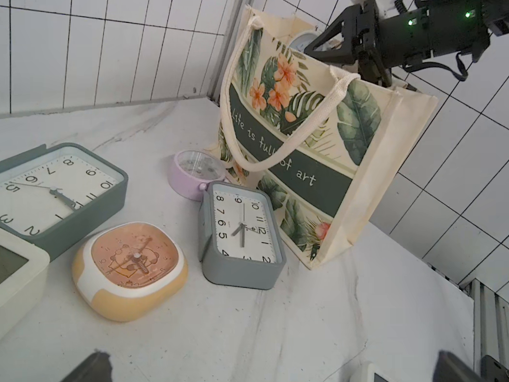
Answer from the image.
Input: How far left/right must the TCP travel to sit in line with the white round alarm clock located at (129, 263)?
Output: 134 mm to the left
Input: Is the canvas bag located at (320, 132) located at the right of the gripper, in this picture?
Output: Yes
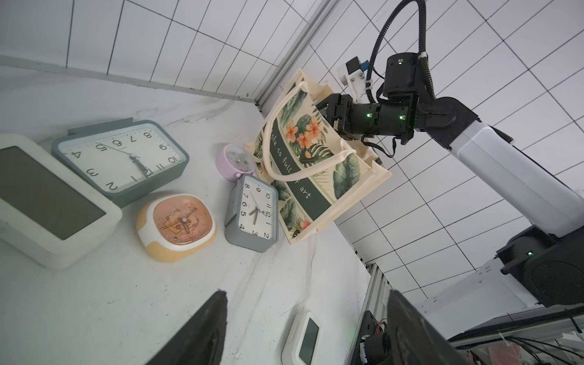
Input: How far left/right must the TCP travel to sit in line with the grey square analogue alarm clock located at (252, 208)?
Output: 103 mm to the left
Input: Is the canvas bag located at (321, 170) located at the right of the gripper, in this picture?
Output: Yes
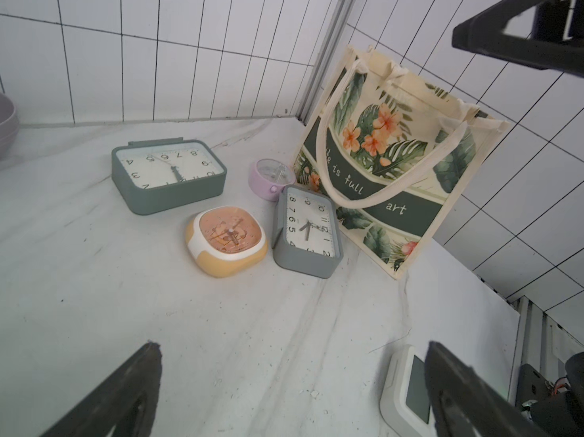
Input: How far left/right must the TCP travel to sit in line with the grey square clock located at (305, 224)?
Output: 31 mm to the right
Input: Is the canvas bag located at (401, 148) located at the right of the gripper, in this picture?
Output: Yes
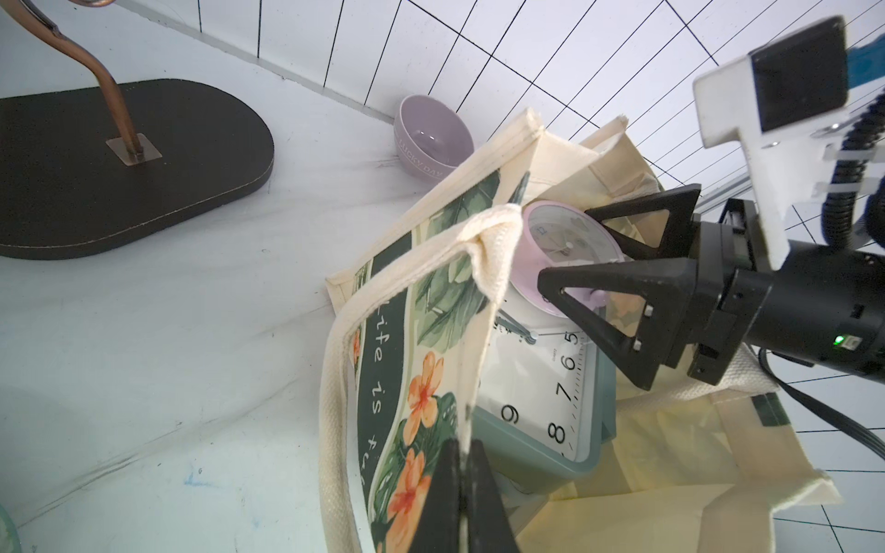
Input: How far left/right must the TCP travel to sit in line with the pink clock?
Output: 78 mm to the right
